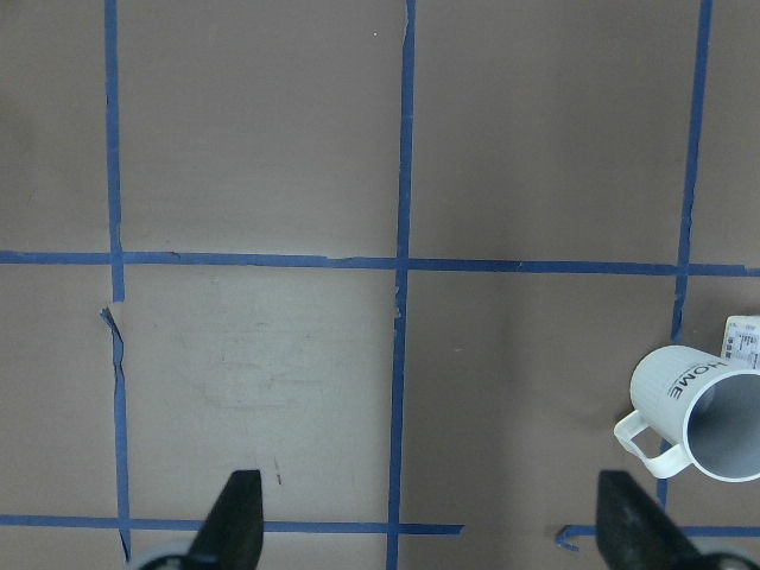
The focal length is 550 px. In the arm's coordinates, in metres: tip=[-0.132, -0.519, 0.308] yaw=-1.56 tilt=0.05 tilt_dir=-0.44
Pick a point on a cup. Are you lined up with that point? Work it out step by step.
Cup: pixel (721, 432)
Where the gripper would land: (392, 328)
Gap right in the image ≈ 0.265 m
Gap up in the image ≈ -0.087 m
Image right, in the arm's axes = (cos(yaw), sin(yaw)) = (cos(-1.56), sin(-1.56)) = (0.011, -1.000)
Image up, in the arm's axes = (-sin(yaw), cos(yaw)) = (1.000, 0.011)
Move = gap right * image right + gap up * image up = 0.265 * (0.011, -1.000) + (-0.087) * (1.000, 0.011) = (-0.084, -0.266) m
New position = tip + move = (-0.132, -0.519) + (-0.084, -0.266) = (-0.216, -0.785) m
Length of the move = sqrt((-0.084)^2 + (-0.266)^2) = 0.279 m
Lined up (within 0.02 m)? 0.279 >= 0.02, so no
